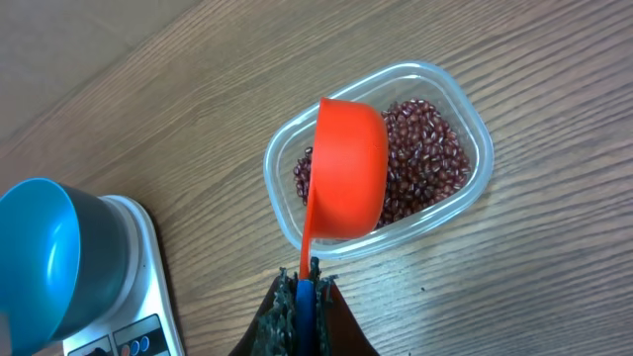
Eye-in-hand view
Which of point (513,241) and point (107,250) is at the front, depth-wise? Point (513,241)
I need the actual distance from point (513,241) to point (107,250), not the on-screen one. 36.0cm
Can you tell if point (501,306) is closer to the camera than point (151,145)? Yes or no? Yes
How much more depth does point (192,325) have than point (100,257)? 4.5cm
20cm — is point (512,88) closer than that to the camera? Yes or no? No
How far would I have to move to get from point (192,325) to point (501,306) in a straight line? 29.7cm
